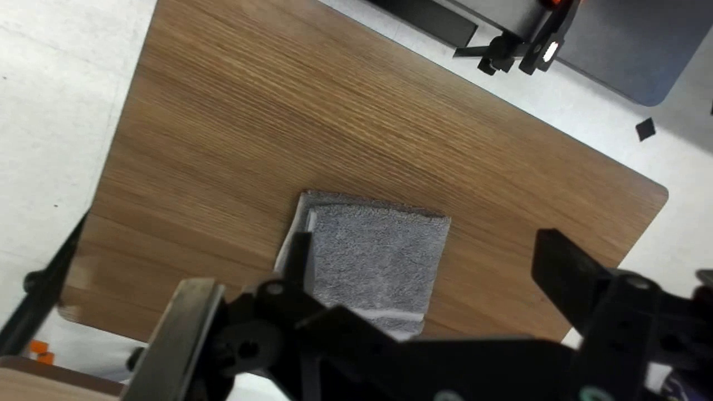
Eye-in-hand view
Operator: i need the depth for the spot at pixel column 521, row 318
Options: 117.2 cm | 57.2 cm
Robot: 57.2 cm
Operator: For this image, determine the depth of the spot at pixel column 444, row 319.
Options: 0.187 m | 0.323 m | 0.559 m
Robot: 0.559 m
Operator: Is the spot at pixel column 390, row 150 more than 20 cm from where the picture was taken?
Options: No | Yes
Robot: Yes
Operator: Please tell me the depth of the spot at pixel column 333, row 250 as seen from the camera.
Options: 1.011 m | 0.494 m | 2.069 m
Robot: 0.494 m
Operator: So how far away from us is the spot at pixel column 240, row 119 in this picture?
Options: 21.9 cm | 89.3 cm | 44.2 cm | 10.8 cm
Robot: 44.2 cm
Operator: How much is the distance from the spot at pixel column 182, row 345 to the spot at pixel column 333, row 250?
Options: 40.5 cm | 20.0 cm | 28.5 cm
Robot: 40.5 cm
